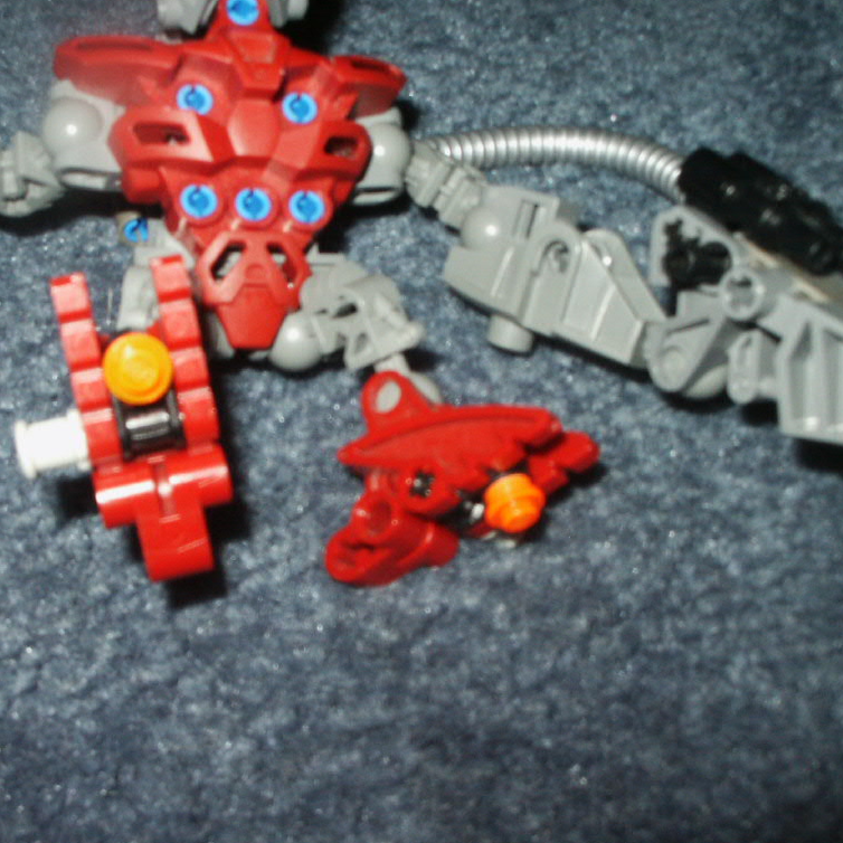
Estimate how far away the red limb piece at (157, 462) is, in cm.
18.6
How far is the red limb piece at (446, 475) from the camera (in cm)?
20.0
